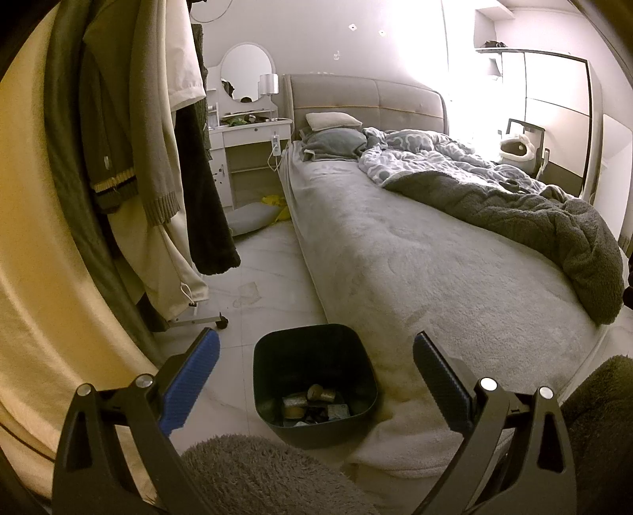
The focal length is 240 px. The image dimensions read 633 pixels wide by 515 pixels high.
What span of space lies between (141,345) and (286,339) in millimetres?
469

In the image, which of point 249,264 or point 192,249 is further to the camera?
point 249,264

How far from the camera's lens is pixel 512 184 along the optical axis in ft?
3.022

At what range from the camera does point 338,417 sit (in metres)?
0.539

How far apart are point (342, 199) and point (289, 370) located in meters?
0.515

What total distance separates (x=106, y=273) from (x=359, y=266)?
606mm

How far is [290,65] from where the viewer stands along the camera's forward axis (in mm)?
1460

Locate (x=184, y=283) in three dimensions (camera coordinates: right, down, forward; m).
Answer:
(-0.320, 0.052, 0.536)

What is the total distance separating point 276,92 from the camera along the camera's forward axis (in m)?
1.442

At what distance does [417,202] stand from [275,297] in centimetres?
66.0

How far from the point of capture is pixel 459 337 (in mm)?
277

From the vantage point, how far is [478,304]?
31.6cm

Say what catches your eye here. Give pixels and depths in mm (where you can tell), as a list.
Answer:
- white dressing table [245, 143]: 1488 mm
- yellow curtain [36, 277]
- black trash bin [315, 357]: 557 mm
- floor cushion [253, 216]: 1465 mm

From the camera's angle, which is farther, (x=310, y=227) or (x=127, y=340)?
(x=310, y=227)

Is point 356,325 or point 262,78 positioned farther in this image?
point 262,78

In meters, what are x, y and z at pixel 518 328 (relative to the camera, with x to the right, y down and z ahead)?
(0.309, 0.100, 0.261)

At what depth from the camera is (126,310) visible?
1.639 ft

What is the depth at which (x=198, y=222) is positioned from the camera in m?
0.591
